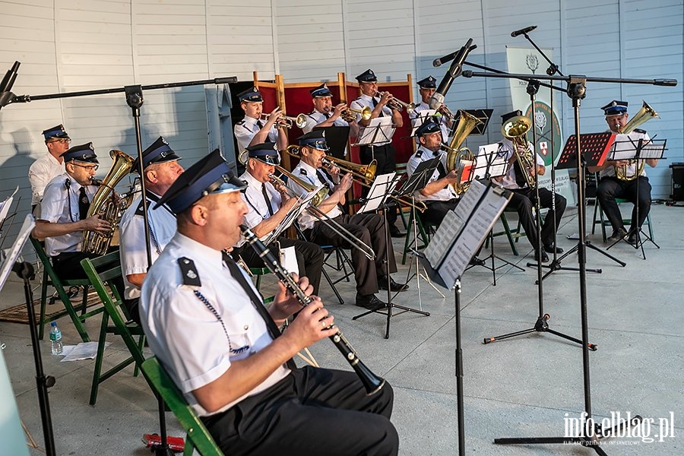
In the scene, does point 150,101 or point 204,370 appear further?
point 150,101

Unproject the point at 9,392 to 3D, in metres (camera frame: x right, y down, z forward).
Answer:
(-1.26, 0.62, 2.41)

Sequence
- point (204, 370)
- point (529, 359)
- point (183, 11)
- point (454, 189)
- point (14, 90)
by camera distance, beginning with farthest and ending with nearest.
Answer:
point (183, 11) > point (14, 90) > point (454, 189) > point (529, 359) > point (204, 370)

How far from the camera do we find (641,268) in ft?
20.6

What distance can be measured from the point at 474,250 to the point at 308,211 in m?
3.14

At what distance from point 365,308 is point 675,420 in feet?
9.14

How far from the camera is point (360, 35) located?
10727mm

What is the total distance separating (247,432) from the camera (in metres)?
2.23

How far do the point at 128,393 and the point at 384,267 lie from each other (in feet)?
8.85

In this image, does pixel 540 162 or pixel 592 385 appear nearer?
pixel 592 385

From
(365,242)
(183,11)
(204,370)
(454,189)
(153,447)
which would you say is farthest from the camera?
(183,11)

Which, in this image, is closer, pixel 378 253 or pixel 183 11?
pixel 378 253

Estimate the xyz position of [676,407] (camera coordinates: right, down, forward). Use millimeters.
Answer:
(1795, 964, 3410)

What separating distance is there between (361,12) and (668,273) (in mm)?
6755

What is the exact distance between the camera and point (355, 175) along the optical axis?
20.1 feet

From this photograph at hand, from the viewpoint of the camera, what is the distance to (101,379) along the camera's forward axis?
4008 millimetres

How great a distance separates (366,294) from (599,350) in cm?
204

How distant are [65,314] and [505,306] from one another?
3.71 meters

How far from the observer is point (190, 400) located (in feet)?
7.18

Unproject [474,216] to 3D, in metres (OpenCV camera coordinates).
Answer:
(0.54, -0.04, 2.59)

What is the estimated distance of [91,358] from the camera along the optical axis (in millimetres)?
4723

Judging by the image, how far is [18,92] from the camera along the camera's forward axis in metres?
8.29

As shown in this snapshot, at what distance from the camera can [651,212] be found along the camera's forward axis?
9.21m
